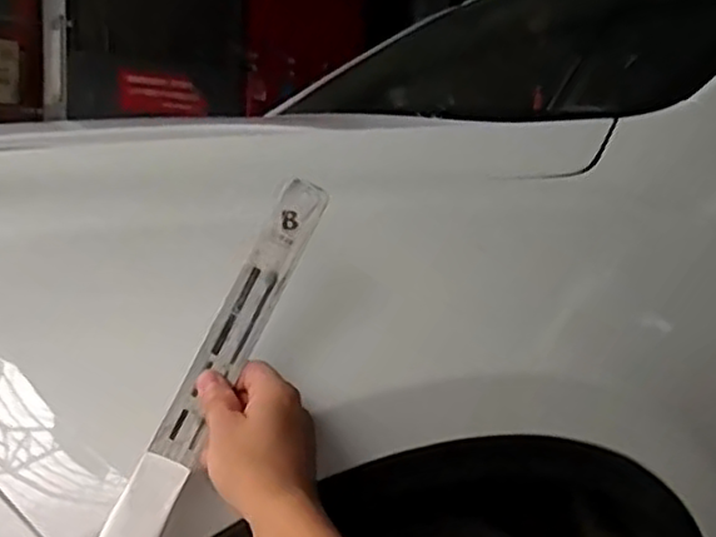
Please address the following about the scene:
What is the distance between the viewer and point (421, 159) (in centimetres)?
76.6

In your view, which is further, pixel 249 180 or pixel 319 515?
pixel 249 180

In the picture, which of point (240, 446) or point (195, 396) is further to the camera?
point (195, 396)

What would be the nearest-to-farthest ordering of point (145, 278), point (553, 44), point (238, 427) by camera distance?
point (238, 427), point (145, 278), point (553, 44)

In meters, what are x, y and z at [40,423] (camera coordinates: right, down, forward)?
(-0.247, 0.121, 0.562)

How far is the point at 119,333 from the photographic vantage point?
0.708 m

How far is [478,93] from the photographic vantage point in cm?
166.4

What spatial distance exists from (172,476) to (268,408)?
0.297ft

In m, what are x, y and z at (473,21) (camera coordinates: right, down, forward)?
(0.313, -0.669, 2.091)

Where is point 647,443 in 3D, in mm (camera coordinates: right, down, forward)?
(287, 175, 735)

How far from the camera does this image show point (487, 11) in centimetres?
203.8

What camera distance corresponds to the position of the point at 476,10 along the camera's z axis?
2.073 metres

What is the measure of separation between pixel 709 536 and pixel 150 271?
66.9cm

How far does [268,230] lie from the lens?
0.499 meters

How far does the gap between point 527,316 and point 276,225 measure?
38.1cm

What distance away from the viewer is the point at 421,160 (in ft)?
2.507

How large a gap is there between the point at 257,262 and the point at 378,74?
5.875 feet

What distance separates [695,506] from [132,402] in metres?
0.603

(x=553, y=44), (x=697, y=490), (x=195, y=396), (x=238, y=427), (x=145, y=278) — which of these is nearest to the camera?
(x=238, y=427)

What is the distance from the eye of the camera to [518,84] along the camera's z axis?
1.625 metres

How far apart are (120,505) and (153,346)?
0.267m

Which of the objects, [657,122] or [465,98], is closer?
[657,122]

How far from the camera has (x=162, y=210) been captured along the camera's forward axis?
2.317 feet
